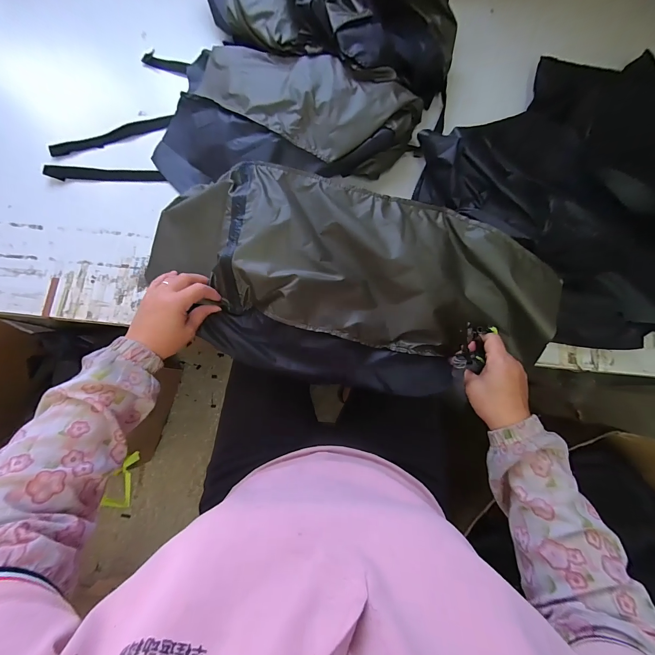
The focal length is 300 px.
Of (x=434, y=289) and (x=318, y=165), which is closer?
(x=434, y=289)

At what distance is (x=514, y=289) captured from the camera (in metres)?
0.39

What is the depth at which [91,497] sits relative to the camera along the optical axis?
310mm

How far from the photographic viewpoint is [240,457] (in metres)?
0.53

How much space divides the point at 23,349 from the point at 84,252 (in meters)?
0.83

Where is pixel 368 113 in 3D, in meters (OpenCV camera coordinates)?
(0.059, -0.312, 0.435)

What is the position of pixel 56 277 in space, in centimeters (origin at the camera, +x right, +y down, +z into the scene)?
(-41.7, -7.7, 46.0)

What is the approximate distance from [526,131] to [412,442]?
22.06 inches

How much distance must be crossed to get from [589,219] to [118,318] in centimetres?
70.1

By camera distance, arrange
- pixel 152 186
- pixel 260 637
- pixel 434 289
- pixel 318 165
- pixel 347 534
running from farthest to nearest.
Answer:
pixel 152 186 > pixel 318 165 > pixel 434 289 > pixel 347 534 > pixel 260 637

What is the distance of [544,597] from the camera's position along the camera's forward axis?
11.81 inches

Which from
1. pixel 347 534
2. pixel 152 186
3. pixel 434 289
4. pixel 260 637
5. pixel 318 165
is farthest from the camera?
pixel 152 186

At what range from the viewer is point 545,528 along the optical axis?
31.5cm

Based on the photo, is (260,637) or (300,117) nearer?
(260,637)

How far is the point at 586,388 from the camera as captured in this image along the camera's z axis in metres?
0.86

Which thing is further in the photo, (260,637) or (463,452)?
(463,452)

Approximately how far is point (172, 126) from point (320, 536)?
0.61 meters

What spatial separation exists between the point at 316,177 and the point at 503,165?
0.29m

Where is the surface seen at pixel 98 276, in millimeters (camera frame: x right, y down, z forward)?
(-356, -79, 465)

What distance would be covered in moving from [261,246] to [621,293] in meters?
0.53

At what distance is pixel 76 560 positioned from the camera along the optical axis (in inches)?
10.07

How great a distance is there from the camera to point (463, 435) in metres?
0.55

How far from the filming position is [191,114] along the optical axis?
1.571 feet
